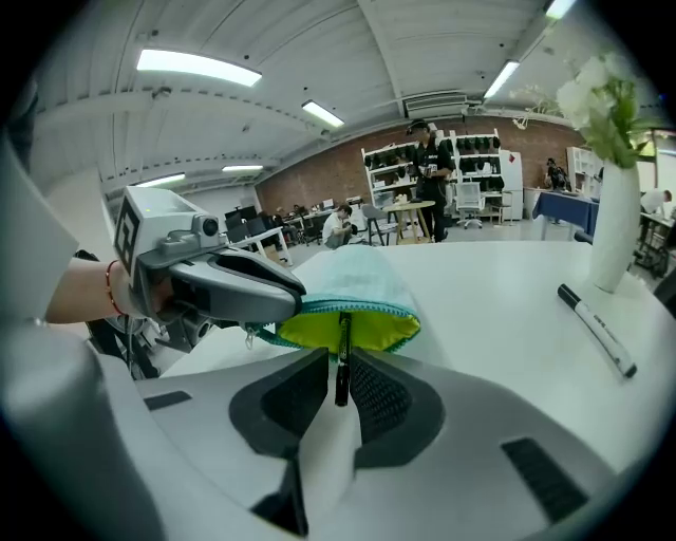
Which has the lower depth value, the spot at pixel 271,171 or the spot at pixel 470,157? the spot at pixel 470,157
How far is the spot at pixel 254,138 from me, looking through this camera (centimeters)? ~273 cm
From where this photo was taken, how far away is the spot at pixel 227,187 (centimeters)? ~450 cm
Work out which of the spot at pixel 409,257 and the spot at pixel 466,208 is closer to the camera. the spot at pixel 409,257
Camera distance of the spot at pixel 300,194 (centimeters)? ~481 cm
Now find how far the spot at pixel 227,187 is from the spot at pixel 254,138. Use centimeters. ~263 cm
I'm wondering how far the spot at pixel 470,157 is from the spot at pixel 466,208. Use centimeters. ~112 cm
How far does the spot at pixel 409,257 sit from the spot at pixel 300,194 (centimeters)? ~528 cm
